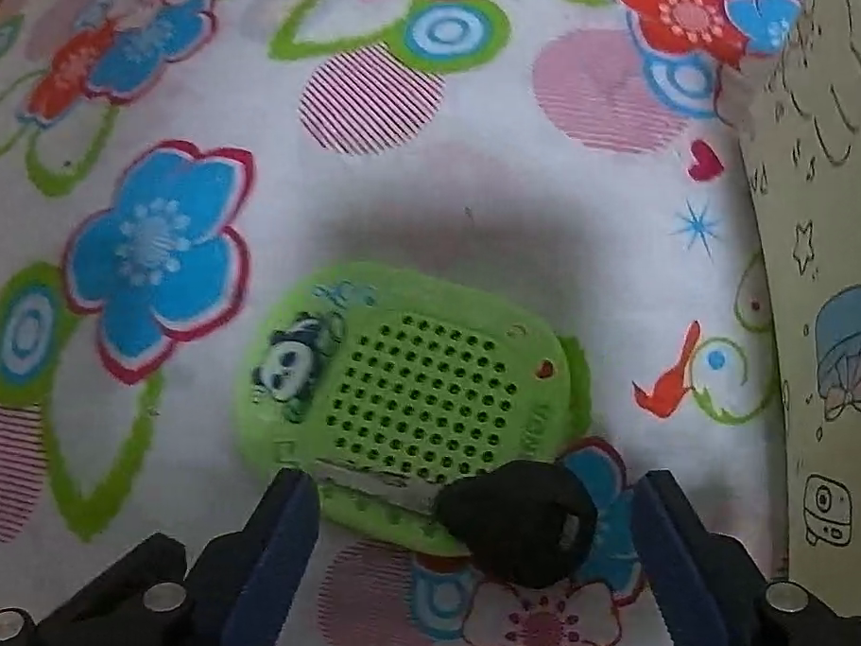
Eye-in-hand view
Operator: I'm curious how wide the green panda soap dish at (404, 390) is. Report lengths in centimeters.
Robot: 5.8
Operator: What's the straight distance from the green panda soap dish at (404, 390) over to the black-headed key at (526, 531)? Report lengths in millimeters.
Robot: 50
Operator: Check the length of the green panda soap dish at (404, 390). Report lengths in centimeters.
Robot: 9.3
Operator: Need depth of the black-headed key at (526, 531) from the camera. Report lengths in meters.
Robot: 0.136
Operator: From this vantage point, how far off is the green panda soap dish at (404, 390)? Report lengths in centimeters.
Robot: 15.7
